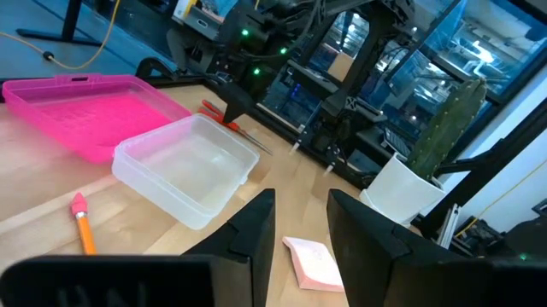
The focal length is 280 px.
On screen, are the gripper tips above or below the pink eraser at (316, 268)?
Above.
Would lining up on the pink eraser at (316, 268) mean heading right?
Yes.
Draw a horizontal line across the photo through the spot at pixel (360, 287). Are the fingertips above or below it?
Above.
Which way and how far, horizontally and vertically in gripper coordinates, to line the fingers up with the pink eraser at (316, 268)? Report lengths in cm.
4.2 to the right, 20.6 down
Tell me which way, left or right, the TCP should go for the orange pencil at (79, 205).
left
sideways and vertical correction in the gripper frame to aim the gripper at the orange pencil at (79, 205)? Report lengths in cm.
19.9 to the left, 7.9 down
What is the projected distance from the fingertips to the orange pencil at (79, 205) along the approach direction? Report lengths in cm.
13.3
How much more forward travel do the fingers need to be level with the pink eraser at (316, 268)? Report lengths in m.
0.193
